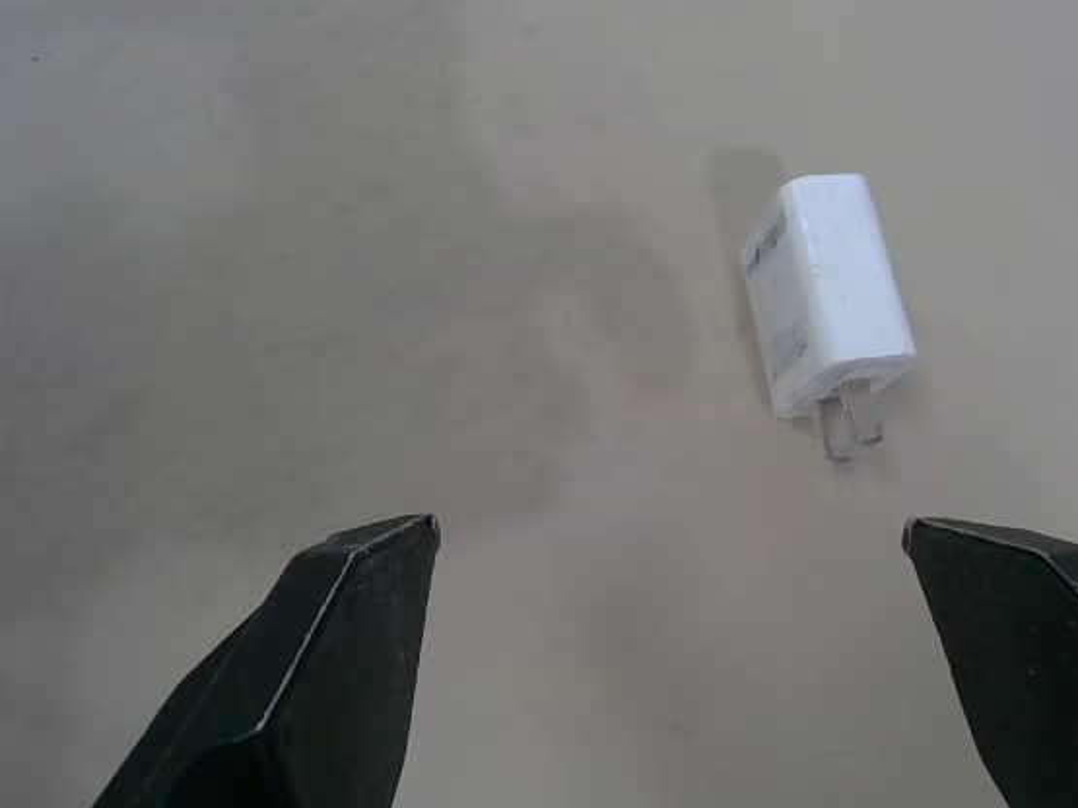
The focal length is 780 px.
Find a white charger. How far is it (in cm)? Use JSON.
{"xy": [830, 294], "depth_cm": 16.4}
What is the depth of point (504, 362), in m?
0.187
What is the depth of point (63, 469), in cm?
16.4
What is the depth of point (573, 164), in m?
0.204
